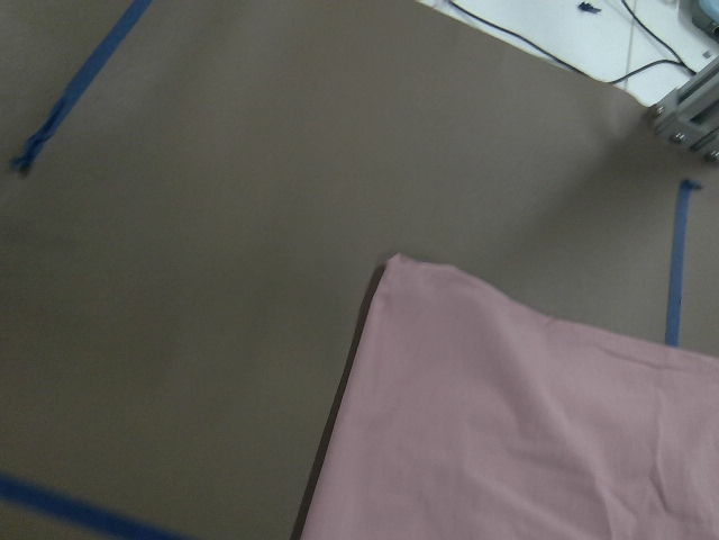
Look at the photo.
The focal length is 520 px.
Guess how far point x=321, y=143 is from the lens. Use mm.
Somewhere near 330 mm.
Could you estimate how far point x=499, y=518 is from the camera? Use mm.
About 272 mm.
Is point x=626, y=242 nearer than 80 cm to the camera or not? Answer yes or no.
yes
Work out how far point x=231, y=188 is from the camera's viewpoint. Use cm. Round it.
Somewhere near 30 cm.
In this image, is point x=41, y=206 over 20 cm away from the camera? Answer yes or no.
yes
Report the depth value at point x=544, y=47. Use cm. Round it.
57 cm or so.
